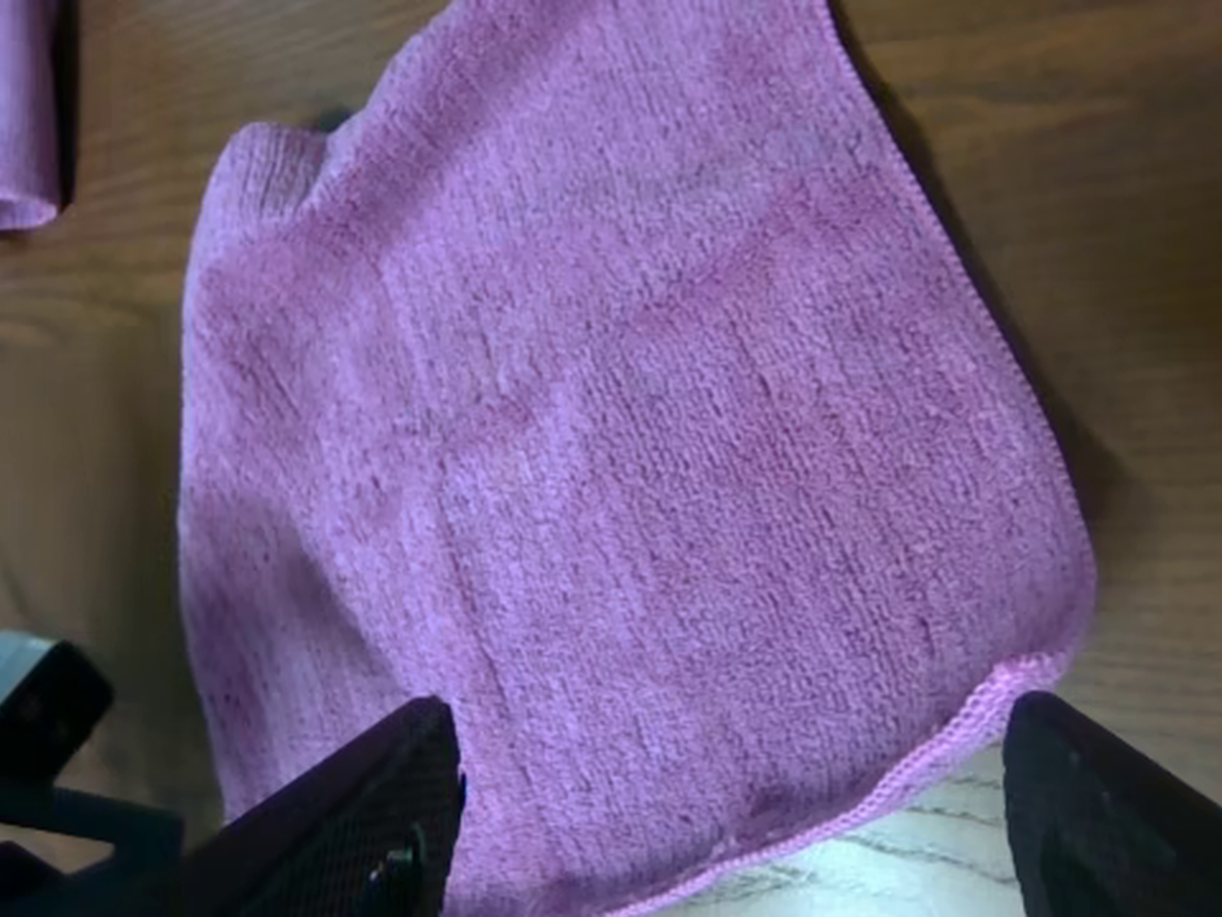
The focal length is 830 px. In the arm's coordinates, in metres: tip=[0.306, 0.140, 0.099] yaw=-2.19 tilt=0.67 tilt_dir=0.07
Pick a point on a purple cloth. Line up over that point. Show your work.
Purple cloth: pixel (622, 487)
Spot straight below the gripper: (931, 638)
Offset right in the image ≈ -0.084 m
Offset up in the image ≈ 0.036 m
Image right, in the arm's axes = (cos(yaw), sin(yaw)) = (cos(-2.19), sin(-2.19)) = (-0.580, -0.814)
Image up, in the arm's axes = (-sin(yaw), cos(yaw)) = (0.814, -0.580)
Move = offset right * image right + offset up * image up = -0.084 * (-0.580, -0.814) + 0.036 * (0.814, -0.580) = (0.078, 0.047) m
Target = tip + move = (0.306, 0.140) + (0.078, 0.047) = (0.384, 0.187) m
Distance to move = sqrt(0.078^2 + 0.047^2) = 0.091 m
Lined up to begin with (within 0.02 m)? 0.091 >= 0.02, so no
